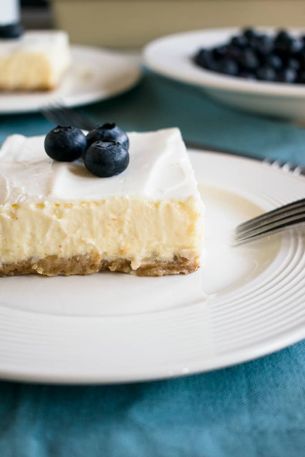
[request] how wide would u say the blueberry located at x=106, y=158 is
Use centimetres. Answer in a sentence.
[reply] The width across the blueberry located at x=106, y=158 works out to 1.5 cm.
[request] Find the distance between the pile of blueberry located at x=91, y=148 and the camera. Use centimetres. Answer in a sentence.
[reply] The estimated depth of the pile of blueberry located at x=91, y=148 from the camera is 28.2 cm.
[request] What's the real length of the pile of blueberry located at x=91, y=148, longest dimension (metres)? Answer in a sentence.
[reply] The estimate for the length of the pile of blueberry located at x=91, y=148 is 0.029 m.
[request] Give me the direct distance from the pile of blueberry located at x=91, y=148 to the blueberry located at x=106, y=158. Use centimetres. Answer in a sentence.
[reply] A straight line from the pile of blueberry located at x=91, y=148 to the blueberry located at x=106, y=158 would be 0.8 cm long.
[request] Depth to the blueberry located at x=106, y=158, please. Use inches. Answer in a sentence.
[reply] The estimated depth of the blueberry located at x=106, y=158 from the camera is 10.9 in.
